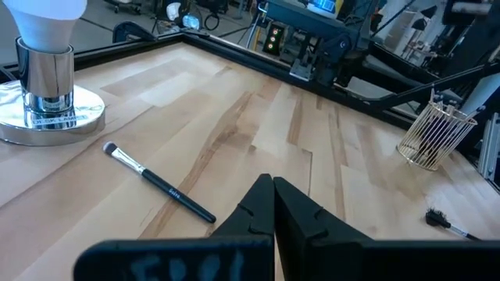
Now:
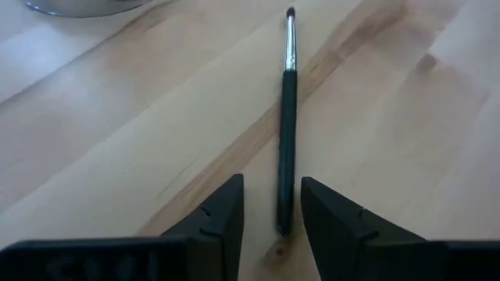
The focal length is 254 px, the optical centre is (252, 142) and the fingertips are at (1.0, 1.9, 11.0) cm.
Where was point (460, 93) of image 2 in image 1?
[269, 159]
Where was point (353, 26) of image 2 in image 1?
[215, 136]
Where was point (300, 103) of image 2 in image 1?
[199, 173]
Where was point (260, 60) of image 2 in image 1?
[174, 156]
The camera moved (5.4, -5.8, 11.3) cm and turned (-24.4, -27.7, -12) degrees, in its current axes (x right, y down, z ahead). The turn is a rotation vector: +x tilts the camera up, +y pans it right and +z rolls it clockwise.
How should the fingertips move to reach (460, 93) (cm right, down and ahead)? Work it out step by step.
Same point in image 1: (269, 159)
Lens distortion: small
With the camera's turn undone = (269, 159) rotated by (24.4, 27.7, 12) degrees = (423, 58)
Shift in x = 423 − 460 = -37 px
Pixels from centre = 423 − 252 = 171 px
Depth = (focal length × move right − pixels from centre × move ahead) ÷ shift = (254 × 5.4 − 171 × 11.3) ÷ (-37) = (1371.6 − 1932.3) ÷ (-37) = -560.7 ÷ (-37) = 15.2 cm
Right of the camera ≈ 12.7 cm
Down from the camera ≈ -3.0 cm
From the fingertips = (right, down, depth) − fingertips = (12.7, -3.0, 15.2) − (1.0, 1.9, 11.0) = (11.7, -4.9, 4.2) cm
Between the fingers? no
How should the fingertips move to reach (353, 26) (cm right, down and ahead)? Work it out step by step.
Same point in image 1: (215, 136)
Lens distortion: small
With the camera's turn undone = (215, 136) rotated by (24.4, 27.7, 12) degrees = (362, 20)
Shift in x = 362 − 353 = 9 px, too small to triangulate
Depth ≈ 16.3 cm
Right of the camera ≈ 6.6 cm
Down from the camera ≈ -7.6 cm
From the fingertips = (right, down, depth) − fingertips = (6.6, -7.6, 16.3) − (1.0, 1.9, 11.0) = (5.6, -9.5, 5.3) cm
Between the fingers? no
